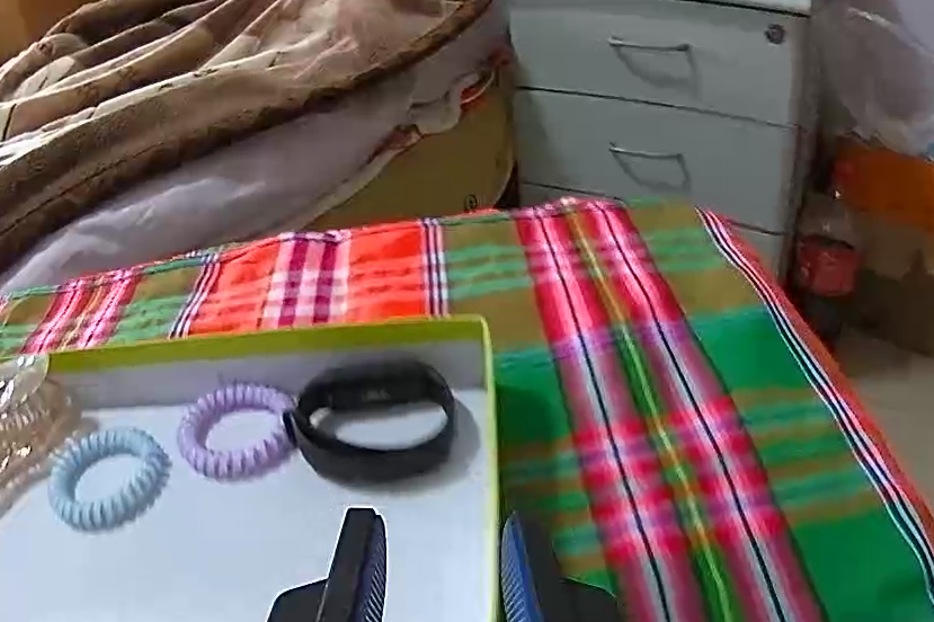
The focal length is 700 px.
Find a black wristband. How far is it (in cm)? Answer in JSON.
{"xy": [408, 381], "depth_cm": 27.7}
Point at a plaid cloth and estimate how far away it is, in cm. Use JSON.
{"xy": [702, 468], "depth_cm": 23.6}
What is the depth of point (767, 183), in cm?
76.0
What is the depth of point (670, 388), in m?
0.272
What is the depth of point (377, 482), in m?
0.252
